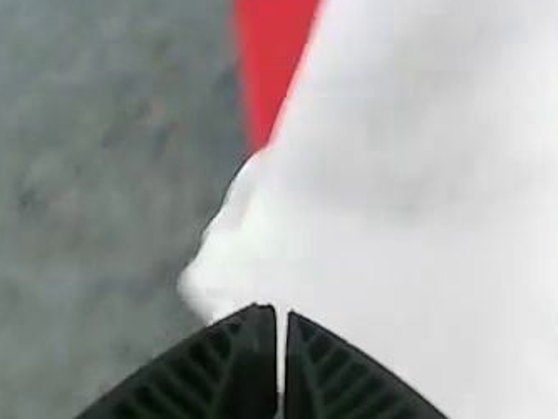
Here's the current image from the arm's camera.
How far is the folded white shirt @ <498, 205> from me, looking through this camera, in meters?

0.265m.

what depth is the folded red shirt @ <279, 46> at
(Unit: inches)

11.1in.

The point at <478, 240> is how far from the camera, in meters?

0.264m.

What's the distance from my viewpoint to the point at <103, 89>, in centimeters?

34.1cm.

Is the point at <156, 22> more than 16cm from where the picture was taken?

Yes.

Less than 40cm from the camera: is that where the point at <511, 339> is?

Yes.

